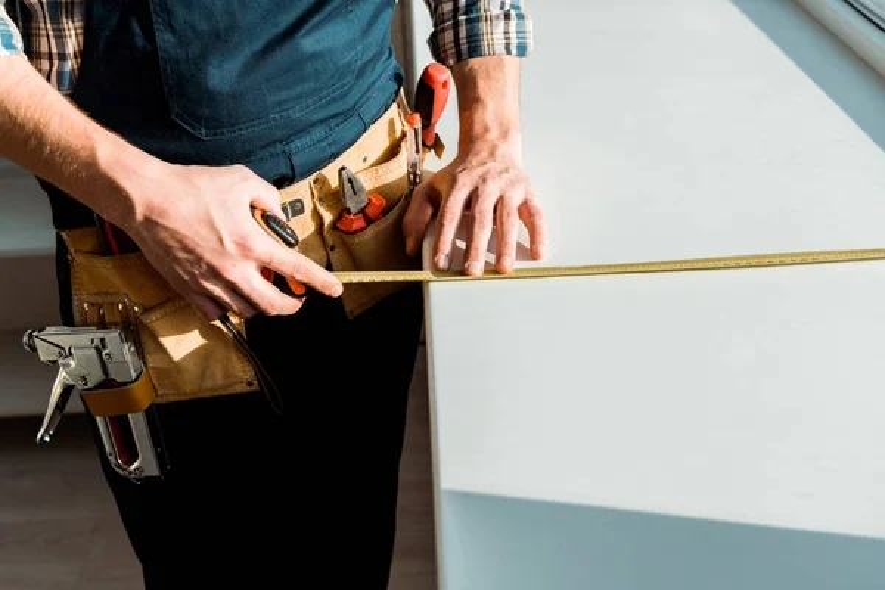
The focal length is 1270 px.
The camera sees the metal staple gun at a depth of 42.4 inches.
From the camera's viewpoint, the farther of the orange handled tool @ [285, 241] and the dark trousers is the dark trousers.
The leather tool pouch @ [205, 342] has a depth from the camera of 42.2 inches.
Looking through the camera, point [519, 484] is about 32.9 inches away.
The range from the camera to point [552, 320] is 36.6 inches.
From the viewpoint of this photo, point [781, 319] is 36.4 inches away.
